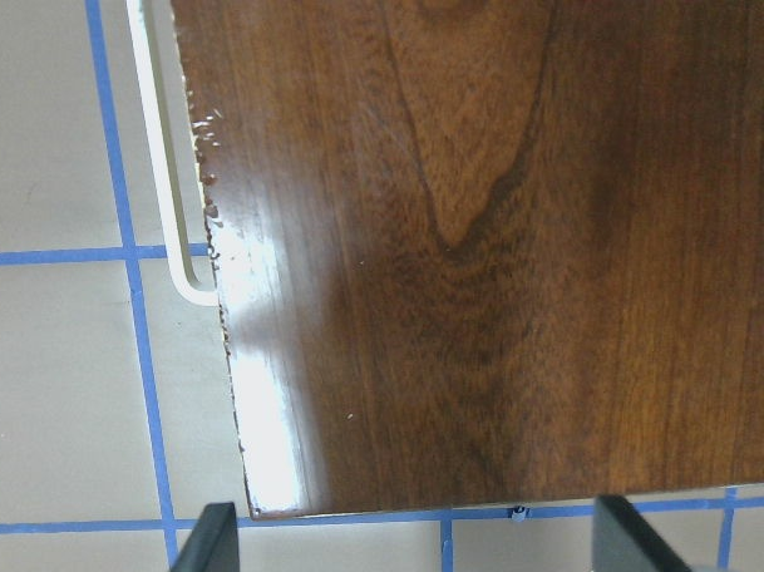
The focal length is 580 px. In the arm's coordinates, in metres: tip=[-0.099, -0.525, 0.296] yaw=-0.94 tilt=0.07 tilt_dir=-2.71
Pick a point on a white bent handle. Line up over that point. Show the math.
White bent handle: pixel (200, 294)
Where the gripper would land: (399, 398)
Gap right in the image ≈ -0.100 m
Gap up in the image ≈ 0.037 m
Image right, in the arm's axes = (cos(yaw), sin(yaw)) = (cos(-0.94), sin(-0.94)) = (0.590, -0.808)
Image up, in the arm's axes = (-sin(yaw), cos(yaw)) = (0.808, 0.590)
Move = gap right × image right + gap up × image up = -0.100 × (0.590, -0.808) + 0.037 × (0.808, 0.590) = (-0.029, 0.103) m
Goal = tip + move = (-0.099, -0.525) + (-0.029, 0.103) = (-0.128, -0.422) m
Length of the move = √((-0.029)² + 0.103²) = 0.107 m
Lined up to begin with (within 0.02 m)? 0.107 ≥ 0.02, so no
